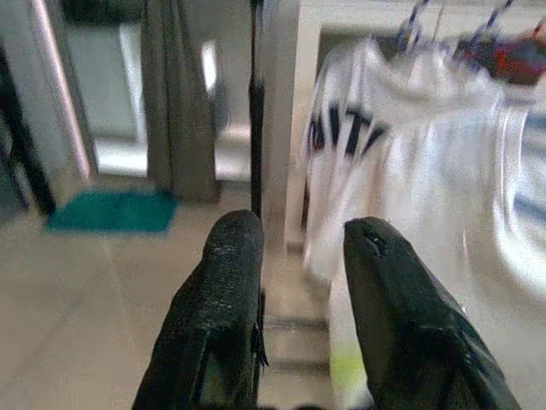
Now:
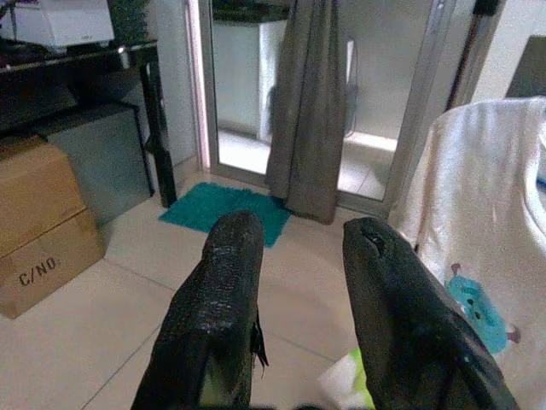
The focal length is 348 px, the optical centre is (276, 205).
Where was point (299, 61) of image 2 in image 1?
[159, 61]
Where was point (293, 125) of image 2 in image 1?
[164, 120]
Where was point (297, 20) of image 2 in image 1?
[150, 24]
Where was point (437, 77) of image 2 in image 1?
[278, 68]
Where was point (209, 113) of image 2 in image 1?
[79, 121]
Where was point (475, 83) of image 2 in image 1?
[296, 67]
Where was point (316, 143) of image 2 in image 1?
[188, 135]
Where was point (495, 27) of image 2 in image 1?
[300, 25]
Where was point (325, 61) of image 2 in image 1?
[182, 60]
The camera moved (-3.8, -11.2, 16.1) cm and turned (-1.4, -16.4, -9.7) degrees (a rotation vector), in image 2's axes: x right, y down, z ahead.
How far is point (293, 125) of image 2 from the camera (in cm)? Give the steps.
Same point in image 1: (164, 120)
Lens distortion: small
With the camera's turn undone = (164, 120) rotated by (1.4, 16.4, 9.7) degrees = (282, 106)
Shift in y = 106 - 125 = -19 px
Pixels from centre = 106 - 205 = -99 px
Depth = (focal length × move down - pixels from centre × move ahead) / shift = (348 × (-11.2) - (-99) × 16.1) / (-19) = (-3897.6 - (-1593.9)) / (-19) = -2303.7 / (-19) = 121.2 cm
